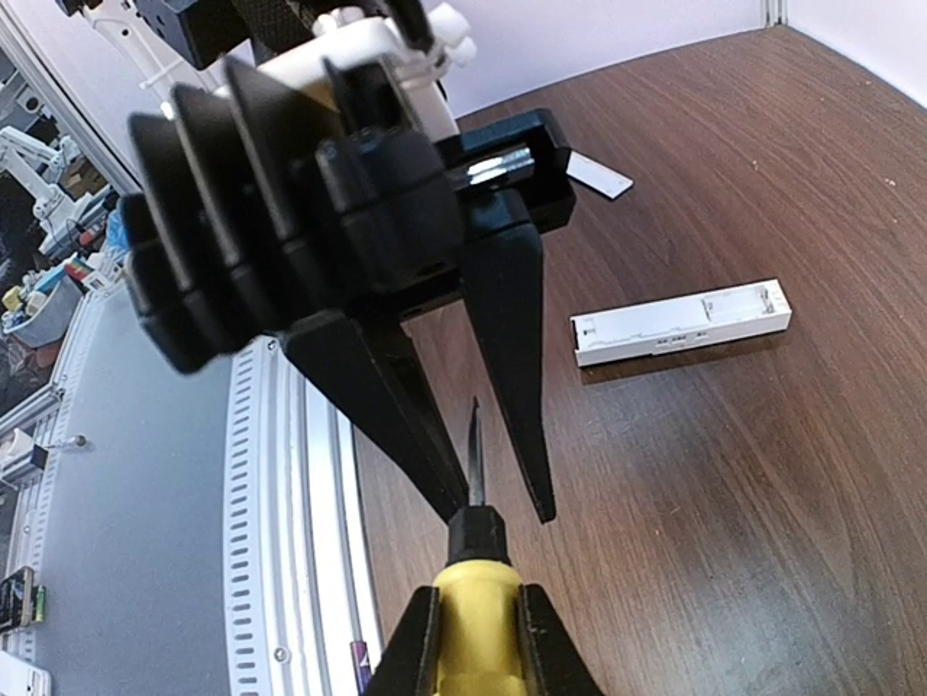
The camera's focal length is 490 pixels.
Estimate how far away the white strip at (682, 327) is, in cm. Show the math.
True span ≈ 3.5 cm
Edge pixels: (677, 297), (686, 349)
Span in pixels = √((686 - 677)² + (349 - 297)²) = 53 px
Distance = focal length · true span / span in pixels = 490 · 3.5 / 53 = 32.4 cm
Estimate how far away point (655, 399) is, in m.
0.299
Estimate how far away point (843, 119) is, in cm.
38.3
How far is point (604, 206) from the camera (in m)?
0.411
